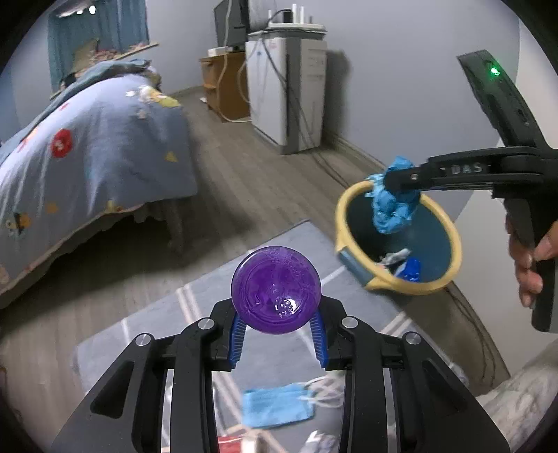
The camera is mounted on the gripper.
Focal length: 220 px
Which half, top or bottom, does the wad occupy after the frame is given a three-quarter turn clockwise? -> top
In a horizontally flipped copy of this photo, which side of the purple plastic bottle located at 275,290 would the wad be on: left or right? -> left
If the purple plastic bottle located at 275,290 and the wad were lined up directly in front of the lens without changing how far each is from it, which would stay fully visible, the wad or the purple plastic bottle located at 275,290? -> the purple plastic bottle
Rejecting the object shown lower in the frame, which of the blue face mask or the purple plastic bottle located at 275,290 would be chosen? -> the purple plastic bottle
